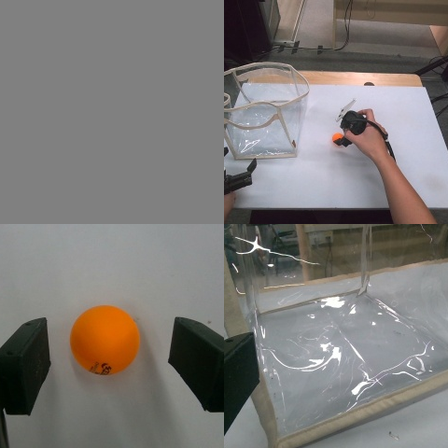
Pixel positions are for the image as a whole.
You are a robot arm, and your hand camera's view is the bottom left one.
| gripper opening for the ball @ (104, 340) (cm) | 3.8 |
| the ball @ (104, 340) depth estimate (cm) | 10.3 |
